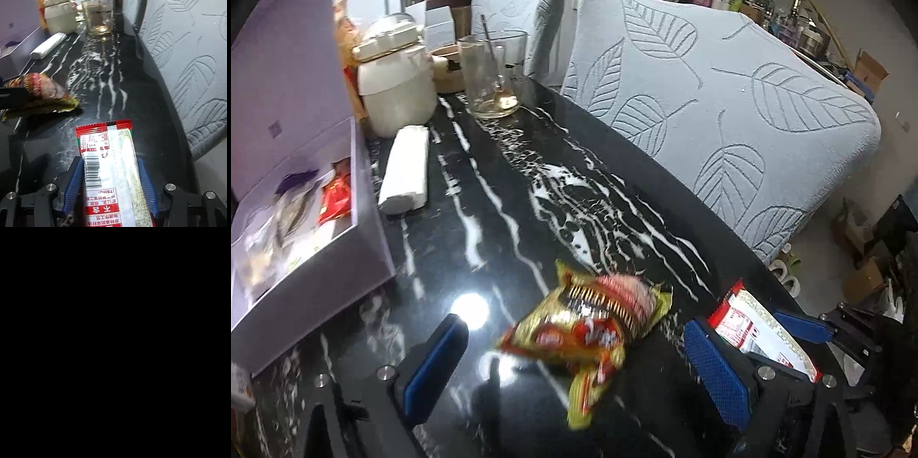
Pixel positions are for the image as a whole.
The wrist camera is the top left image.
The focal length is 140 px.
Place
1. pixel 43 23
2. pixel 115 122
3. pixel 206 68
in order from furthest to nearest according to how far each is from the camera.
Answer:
pixel 43 23, pixel 206 68, pixel 115 122

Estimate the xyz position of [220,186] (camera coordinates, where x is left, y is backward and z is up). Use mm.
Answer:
(-759, -663, -491)

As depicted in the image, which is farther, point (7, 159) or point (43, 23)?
point (43, 23)

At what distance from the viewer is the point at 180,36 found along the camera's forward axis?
0.24 m

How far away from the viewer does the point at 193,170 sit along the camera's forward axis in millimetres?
117

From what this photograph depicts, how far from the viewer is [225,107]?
13.0 cm

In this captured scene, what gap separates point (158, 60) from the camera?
0.32 meters

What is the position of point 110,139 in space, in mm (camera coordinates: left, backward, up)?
(3, -134, -25)

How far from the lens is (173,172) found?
0.12m

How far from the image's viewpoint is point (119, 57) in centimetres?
25.7

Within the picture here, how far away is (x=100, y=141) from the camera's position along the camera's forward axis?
5.24 inches

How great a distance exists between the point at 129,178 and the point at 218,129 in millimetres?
127

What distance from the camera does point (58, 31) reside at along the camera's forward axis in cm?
35.9

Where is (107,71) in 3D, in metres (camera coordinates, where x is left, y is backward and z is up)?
(0.010, -0.225, 0.070)

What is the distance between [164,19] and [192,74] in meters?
0.19

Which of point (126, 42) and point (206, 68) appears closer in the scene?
point (206, 68)

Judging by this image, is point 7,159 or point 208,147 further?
point 208,147

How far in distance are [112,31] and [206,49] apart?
0.956ft

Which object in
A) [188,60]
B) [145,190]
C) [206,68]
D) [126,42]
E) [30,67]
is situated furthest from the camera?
[126,42]

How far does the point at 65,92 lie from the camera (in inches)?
6.45

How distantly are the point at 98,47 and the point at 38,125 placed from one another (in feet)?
0.74

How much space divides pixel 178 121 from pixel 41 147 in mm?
164

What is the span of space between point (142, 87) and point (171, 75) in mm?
107
